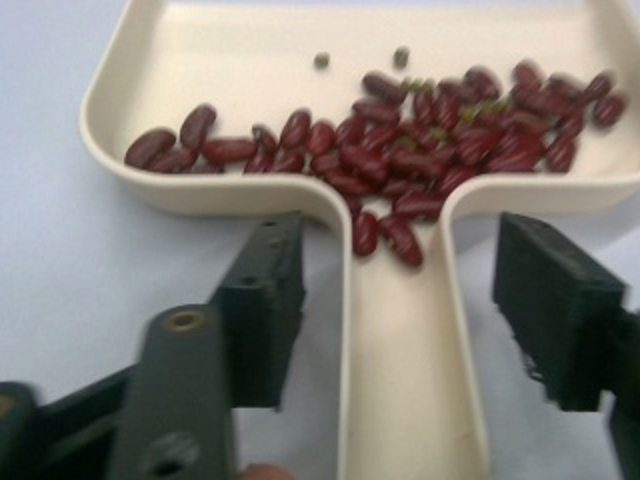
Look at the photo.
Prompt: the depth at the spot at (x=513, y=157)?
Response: 0.113 m

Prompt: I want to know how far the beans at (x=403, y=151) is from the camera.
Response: 0.117 m

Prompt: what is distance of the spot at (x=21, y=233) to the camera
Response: 0.136 m

